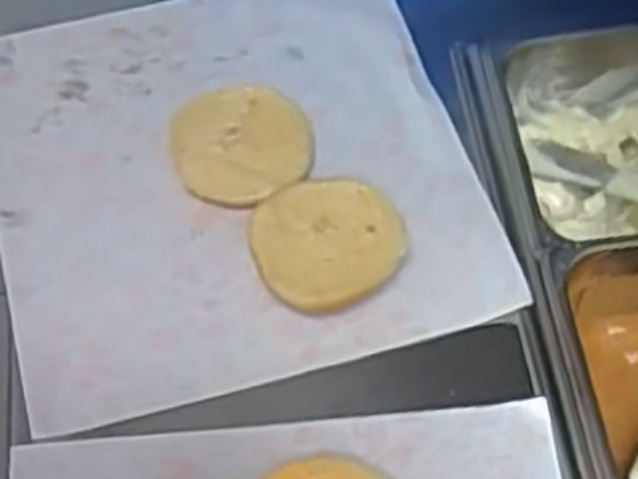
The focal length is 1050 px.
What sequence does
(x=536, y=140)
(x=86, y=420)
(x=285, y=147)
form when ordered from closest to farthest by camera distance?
(x=86, y=420) → (x=285, y=147) → (x=536, y=140)

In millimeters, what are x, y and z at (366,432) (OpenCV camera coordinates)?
(27, 109, 596)

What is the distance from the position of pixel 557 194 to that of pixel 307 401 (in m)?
0.245

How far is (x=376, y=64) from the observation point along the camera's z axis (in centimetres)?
72.2

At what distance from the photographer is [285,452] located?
1.944ft

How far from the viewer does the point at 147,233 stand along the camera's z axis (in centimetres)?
65.6

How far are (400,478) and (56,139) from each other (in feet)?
1.035

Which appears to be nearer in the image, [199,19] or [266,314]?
[266,314]

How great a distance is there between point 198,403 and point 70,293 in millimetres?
109

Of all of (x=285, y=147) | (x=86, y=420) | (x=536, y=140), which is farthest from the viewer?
(x=536, y=140)

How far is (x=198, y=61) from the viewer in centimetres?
72.4

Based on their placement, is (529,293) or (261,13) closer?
(529,293)

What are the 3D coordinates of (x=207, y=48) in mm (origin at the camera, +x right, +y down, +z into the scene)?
(-77, -131, 726)

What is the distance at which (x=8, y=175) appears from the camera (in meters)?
0.673

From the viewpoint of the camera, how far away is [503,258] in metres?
0.641

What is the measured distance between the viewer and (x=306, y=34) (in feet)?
2.396

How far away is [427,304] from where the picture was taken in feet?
2.077

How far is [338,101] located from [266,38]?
7.0 centimetres

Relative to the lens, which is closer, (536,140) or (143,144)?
(143,144)

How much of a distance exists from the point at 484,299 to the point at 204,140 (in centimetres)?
20.3

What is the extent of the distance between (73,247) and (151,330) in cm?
7.8

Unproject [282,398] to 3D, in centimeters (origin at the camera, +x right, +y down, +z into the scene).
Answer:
(-2.1, 9.2, 60.5)

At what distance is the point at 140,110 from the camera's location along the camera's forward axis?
0.704 metres
